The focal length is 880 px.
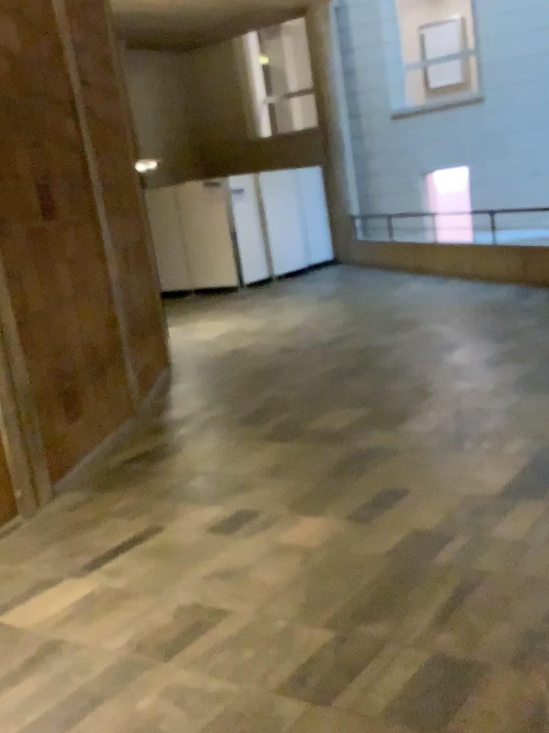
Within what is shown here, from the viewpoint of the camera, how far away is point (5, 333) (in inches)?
186

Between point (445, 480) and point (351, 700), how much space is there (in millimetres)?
1944

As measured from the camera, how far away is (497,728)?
242 cm

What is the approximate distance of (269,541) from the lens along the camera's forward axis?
4.00 meters

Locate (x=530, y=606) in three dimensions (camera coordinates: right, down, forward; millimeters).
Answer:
(899, 843, 3057)

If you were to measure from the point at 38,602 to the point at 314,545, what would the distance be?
1.21m

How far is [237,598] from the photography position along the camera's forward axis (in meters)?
3.47

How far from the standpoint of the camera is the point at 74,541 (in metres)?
4.35

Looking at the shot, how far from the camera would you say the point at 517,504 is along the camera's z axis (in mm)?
3987

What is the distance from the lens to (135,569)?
389 centimetres

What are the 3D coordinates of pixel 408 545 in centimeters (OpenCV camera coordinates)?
(57, 76, 373)

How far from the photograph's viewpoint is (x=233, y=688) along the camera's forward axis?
282 cm

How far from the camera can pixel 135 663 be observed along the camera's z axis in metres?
3.06

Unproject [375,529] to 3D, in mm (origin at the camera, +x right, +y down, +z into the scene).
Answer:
(459, 737, 3954)
